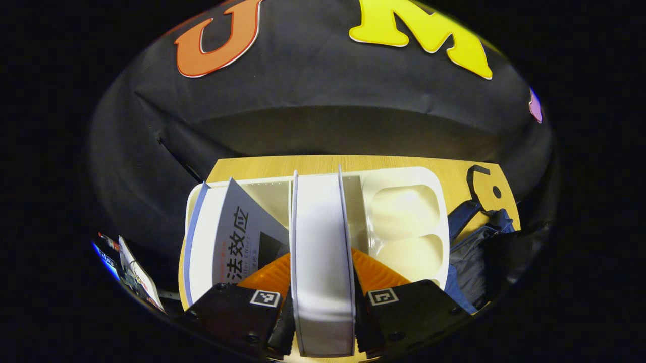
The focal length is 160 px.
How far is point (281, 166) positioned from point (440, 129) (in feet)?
1.404

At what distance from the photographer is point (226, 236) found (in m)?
0.091

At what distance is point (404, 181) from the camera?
0.521ft

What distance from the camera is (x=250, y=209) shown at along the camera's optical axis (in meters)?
0.133

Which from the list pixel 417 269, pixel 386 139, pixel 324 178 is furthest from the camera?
pixel 386 139

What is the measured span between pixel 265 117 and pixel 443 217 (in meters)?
0.390

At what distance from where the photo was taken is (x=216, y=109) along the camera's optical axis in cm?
29.0

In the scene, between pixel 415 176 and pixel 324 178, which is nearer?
pixel 324 178

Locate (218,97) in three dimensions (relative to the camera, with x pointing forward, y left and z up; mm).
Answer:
(260, 246, 233)

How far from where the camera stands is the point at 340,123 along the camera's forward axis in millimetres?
325

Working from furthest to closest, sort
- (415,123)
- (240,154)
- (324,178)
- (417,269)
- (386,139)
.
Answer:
(240,154) → (386,139) → (415,123) → (417,269) → (324,178)

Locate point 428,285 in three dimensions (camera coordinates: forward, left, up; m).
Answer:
(0.055, -0.058, -0.063)

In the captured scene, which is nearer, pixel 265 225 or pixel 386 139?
pixel 265 225

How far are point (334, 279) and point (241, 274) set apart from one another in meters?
0.072

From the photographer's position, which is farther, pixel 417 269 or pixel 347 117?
pixel 347 117

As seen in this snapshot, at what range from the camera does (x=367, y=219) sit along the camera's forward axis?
0.514 feet

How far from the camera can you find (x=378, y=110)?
0.917 feet

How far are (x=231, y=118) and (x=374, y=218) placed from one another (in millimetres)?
398

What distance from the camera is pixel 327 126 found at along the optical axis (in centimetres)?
33.7

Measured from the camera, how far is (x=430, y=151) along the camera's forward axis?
36.9 centimetres

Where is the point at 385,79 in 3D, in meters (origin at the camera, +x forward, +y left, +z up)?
(0.219, -0.116, 0.220)

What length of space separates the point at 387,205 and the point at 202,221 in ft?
0.577

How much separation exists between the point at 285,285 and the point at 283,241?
0.123 meters
